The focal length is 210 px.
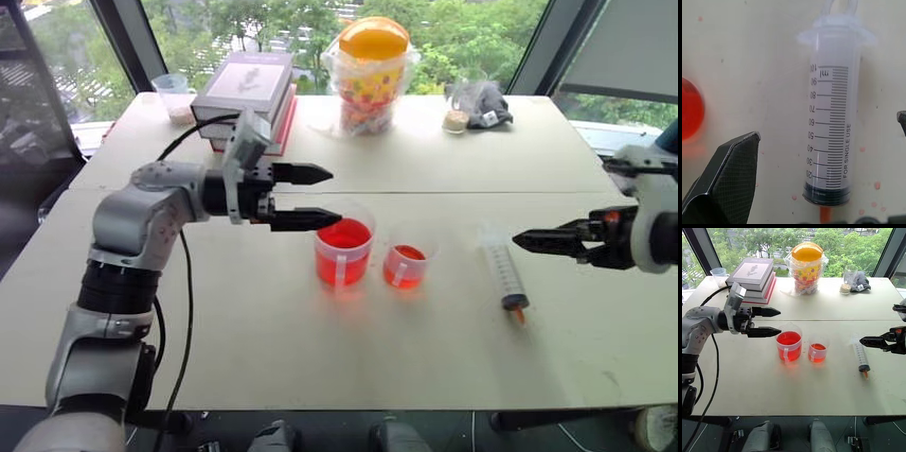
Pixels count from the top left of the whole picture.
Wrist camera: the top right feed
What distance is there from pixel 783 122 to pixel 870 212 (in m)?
0.098

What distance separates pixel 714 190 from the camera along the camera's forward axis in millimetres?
62

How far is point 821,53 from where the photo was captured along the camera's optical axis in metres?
0.140

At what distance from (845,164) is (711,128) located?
4.63 inches

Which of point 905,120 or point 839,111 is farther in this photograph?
point 839,111

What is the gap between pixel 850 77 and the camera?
139mm

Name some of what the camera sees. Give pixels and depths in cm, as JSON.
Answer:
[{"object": "syringe", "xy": [832, 124], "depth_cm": 14.0}]

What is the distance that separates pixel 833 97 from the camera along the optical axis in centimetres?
13.8

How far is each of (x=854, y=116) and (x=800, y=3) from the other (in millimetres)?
98

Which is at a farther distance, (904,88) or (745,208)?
(904,88)

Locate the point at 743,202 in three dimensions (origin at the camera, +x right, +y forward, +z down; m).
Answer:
(-0.018, 0.076, 0.033)

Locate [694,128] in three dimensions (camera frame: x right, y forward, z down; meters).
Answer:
(-0.087, 0.187, 0.014)

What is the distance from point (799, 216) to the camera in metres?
0.168

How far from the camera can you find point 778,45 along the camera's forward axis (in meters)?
0.172

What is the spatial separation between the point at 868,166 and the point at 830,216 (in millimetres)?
51

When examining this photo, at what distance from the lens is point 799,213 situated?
0.552 feet

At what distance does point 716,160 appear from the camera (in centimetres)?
7.3

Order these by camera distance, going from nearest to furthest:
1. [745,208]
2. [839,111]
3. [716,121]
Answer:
[745,208], [839,111], [716,121]
